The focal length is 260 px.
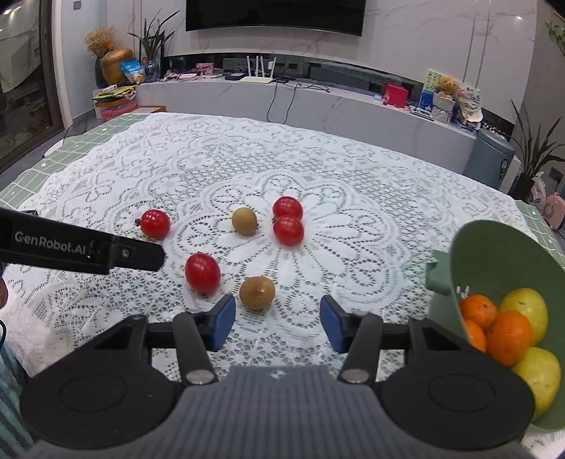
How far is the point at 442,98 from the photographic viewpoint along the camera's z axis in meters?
1.20

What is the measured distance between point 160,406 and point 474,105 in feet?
6.15

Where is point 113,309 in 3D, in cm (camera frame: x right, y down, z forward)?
(-14.1, 6.1, 18.9)

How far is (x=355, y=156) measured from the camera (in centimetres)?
43.4

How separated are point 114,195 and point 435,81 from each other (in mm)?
1745

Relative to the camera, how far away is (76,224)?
26.3 cm

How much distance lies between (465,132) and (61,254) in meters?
1.74

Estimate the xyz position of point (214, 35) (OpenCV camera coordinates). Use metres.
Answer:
(-0.457, -1.433, 1.435)

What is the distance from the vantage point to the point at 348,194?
0.34 metres

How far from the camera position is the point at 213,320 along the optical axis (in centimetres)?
9.5

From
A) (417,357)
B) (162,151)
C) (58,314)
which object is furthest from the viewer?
(162,151)

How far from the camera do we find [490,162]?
1.00 meters

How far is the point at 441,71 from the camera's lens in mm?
1163

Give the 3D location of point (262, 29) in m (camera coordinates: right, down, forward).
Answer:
(-0.105, -1.363, 1.331)

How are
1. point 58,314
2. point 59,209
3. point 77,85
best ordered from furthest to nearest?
1. point 77,85
2. point 59,209
3. point 58,314

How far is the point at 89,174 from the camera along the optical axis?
13.66 inches

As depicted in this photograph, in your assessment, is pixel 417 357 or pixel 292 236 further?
pixel 292 236

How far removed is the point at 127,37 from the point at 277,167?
2.36 metres

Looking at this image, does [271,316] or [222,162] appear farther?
[222,162]

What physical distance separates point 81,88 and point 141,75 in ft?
2.87

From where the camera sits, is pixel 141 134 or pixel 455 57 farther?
pixel 455 57

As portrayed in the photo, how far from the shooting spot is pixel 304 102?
138.6 cm

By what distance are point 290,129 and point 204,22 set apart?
1576 mm
